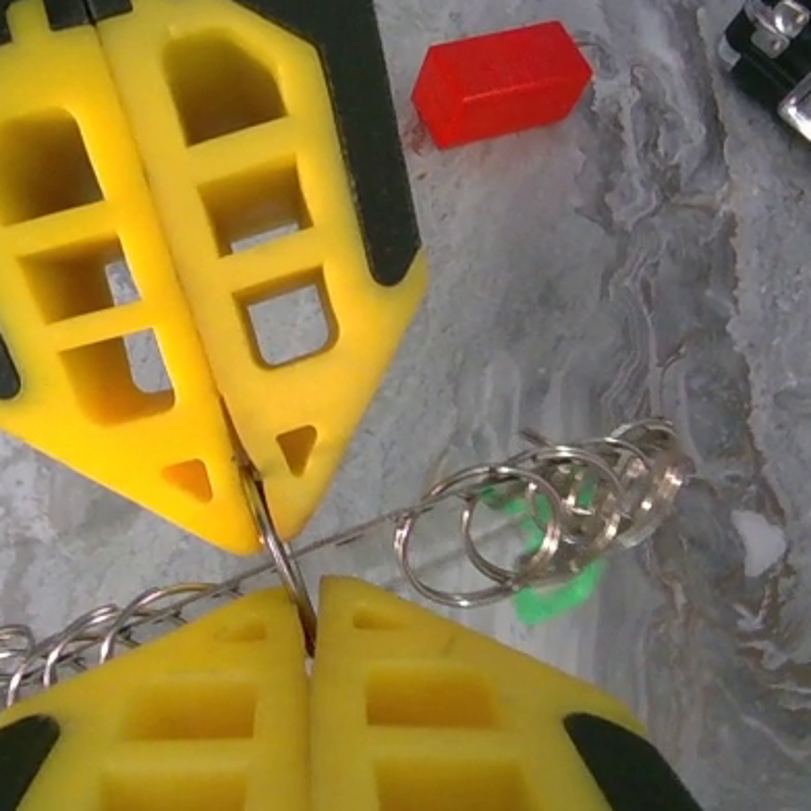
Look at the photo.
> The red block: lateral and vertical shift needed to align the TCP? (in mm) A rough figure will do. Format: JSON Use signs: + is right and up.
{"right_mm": 80, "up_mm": 23}
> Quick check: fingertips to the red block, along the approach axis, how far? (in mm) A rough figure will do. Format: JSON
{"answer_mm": 245}
